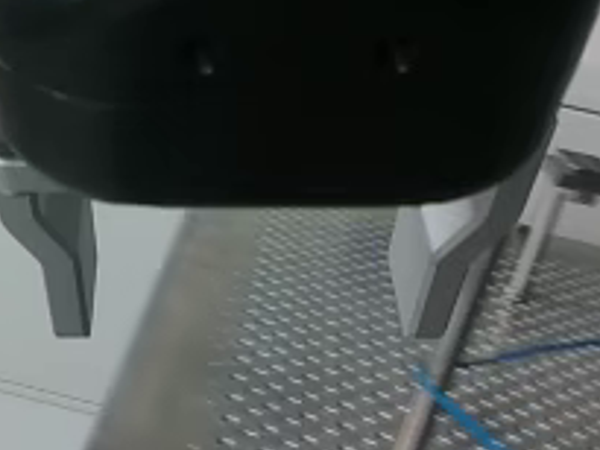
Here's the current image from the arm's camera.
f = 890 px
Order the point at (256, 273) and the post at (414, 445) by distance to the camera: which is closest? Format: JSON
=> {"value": "post at (414, 445)"}
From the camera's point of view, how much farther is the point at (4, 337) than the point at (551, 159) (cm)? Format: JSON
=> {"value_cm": 83.5}
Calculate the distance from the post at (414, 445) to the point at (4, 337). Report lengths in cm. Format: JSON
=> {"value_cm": 123.3}
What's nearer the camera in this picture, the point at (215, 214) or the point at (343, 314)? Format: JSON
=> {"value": "point at (343, 314)"}
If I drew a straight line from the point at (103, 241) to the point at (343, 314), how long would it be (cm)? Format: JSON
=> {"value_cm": 86.9}
